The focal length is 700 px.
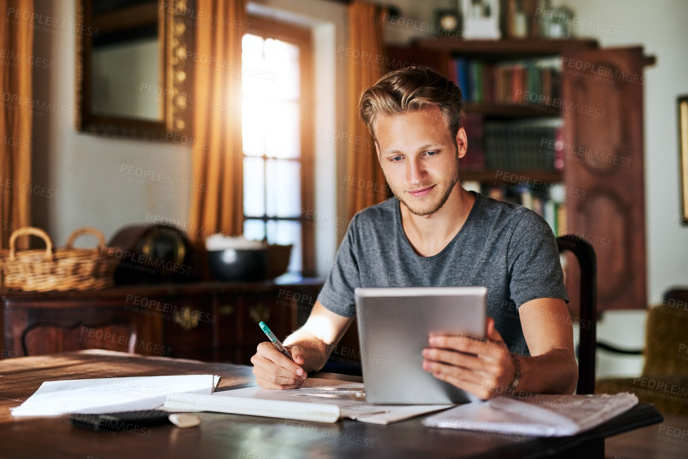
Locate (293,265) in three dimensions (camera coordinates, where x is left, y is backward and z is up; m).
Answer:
(0.30, -4.18, -0.22)

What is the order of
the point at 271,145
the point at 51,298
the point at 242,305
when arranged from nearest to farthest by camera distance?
the point at 51,298 < the point at 242,305 < the point at 271,145

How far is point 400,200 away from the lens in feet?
5.69

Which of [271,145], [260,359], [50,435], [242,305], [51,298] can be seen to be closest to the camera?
[50,435]

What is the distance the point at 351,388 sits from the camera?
1.30 metres

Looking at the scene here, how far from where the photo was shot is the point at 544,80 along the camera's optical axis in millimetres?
4500

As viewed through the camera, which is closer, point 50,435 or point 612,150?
point 50,435

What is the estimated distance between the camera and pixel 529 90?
4.51 m

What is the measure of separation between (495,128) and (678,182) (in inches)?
46.6

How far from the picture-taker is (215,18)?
356 cm

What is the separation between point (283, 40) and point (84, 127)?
1.52 m

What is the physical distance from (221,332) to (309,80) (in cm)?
195

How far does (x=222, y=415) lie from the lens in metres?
1.11

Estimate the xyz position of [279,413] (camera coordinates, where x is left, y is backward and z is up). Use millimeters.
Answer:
(100, -1080, -285)

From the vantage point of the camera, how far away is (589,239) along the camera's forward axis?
416 cm

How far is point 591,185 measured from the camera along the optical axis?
419cm

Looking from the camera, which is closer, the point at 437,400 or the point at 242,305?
the point at 437,400

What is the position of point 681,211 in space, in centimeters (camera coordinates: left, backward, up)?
(-211, -437, 11)

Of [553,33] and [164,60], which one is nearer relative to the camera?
[164,60]

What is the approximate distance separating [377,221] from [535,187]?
2.99 m

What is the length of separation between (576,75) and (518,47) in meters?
0.45

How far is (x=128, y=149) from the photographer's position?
322cm

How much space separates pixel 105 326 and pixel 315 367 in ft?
4.12
